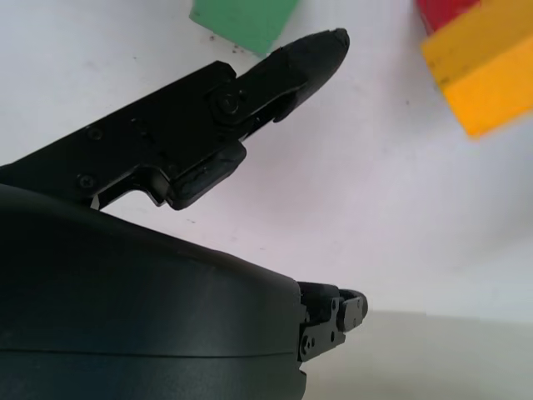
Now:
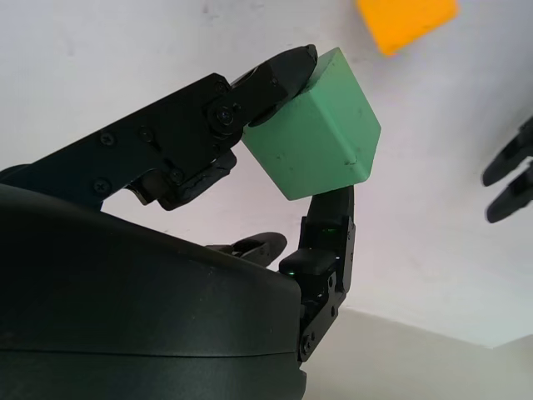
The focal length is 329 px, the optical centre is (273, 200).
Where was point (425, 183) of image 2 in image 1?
[473, 201]
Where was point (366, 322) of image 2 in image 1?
[407, 314]
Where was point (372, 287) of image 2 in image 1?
[413, 287]
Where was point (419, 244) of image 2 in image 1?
[463, 250]
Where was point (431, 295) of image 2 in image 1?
[474, 287]
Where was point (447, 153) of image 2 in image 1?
[499, 173]
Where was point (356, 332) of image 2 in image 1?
[397, 325]
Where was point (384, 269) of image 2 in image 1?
[426, 273]
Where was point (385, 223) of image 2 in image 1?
[427, 238]
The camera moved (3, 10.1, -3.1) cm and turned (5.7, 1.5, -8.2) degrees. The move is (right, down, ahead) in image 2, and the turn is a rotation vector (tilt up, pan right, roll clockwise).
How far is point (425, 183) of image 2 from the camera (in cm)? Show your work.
In image 1: (473, 201)
Lens distortion: small
With the camera's turn undone = (473, 201) rotated by (-5.7, -1.5, 8.2) degrees = (459, 261)
Shift in y = 261 - 183 = 78 px
Pixels from centre = 261 - 200 = 61 px
Depth = (focal length * move down - pixels from centre * move ahead) / shift = (329 * 10.1 - 61 * (-3.1)) / 78 = (3322.9 - (-189.1)) / 78 = 3512 / 78 = 45.0 cm
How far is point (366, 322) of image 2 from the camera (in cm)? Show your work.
In image 1: (407, 314)
Lens distortion: small
With the camera's turn undone = (407, 314) rotated by (-5.7, -1.5, 8.2) degrees = (382, 369)
Shift in y = 369 - 322 = 47 px
Pixels from centre = 369 - 200 = 169 px
Depth = (focal length * move down - pixels from centre * move ahead) / shift = (329 * 10.1 - 169 * (-3.1)) / 47 = (3322.9 - (-523.9)) / 47 = 3846.8 / 47 = 81.8 cm
